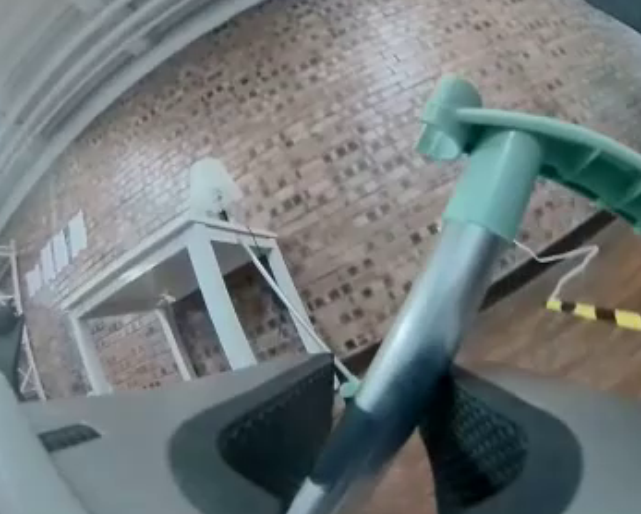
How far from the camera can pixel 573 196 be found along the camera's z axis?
0.952 metres

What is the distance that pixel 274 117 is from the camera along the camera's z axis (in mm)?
1386

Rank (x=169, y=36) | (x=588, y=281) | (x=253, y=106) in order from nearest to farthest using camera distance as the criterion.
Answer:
(x=588, y=281) → (x=253, y=106) → (x=169, y=36)

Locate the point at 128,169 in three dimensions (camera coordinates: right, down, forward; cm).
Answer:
(-127.7, -51.9, 166.1)

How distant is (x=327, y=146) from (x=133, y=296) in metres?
1.064

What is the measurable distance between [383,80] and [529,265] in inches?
46.04

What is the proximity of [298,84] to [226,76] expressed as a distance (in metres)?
0.500

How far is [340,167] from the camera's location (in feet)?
4.199

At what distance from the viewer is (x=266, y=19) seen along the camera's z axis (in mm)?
1442

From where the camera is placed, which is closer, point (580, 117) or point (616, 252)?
point (616, 252)

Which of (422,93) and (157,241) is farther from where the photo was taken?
(422,93)

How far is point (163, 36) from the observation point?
1655mm

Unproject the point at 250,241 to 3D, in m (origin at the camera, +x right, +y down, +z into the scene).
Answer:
(-0.270, -0.057, 1.085)

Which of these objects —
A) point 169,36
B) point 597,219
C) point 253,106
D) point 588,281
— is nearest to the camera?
point 588,281

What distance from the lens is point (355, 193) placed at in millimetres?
1257

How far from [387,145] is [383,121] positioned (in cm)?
13.4

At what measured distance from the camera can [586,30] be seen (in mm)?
874

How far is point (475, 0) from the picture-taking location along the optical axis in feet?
3.544

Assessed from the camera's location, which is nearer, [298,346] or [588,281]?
[588,281]

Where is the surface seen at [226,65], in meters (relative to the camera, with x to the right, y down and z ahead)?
(-0.638, -1.149, 1.496)

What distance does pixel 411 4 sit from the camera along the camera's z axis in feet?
3.909

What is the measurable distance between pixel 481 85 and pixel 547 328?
1.204m

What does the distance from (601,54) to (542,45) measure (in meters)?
0.442
